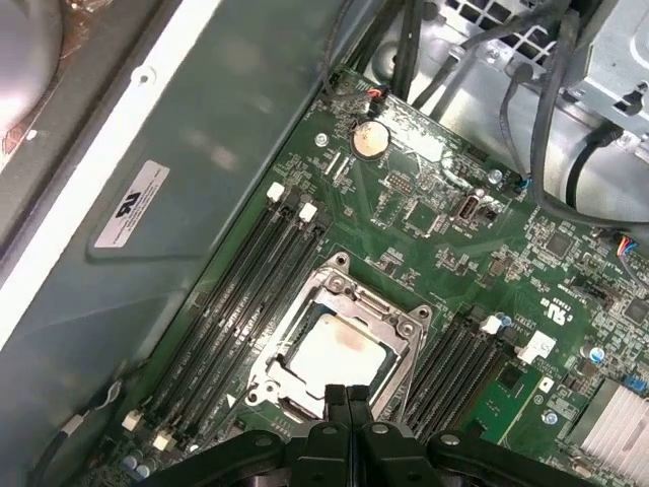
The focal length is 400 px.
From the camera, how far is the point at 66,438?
0.186m

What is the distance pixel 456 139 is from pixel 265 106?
0.115 m

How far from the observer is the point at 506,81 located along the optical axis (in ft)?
0.794

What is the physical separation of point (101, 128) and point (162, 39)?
22 mm

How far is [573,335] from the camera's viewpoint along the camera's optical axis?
227 millimetres

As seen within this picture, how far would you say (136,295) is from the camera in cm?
16.7

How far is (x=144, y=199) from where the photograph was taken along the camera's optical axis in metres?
0.126

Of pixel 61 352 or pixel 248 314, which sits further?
pixel 248 314

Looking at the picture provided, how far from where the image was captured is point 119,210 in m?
0.116

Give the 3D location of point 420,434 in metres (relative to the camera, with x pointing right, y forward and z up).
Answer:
(0.056, 0.226, -0.106)

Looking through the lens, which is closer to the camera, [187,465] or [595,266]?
[187,465]

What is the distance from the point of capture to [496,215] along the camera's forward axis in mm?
225

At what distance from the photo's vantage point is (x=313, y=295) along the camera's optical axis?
22.7 cm

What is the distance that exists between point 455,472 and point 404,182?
0.158 m

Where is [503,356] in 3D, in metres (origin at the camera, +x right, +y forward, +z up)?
(0.100, 0.221, -0.060)

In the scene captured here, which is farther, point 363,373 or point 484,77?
point 484,77

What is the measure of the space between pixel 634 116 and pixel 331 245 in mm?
146
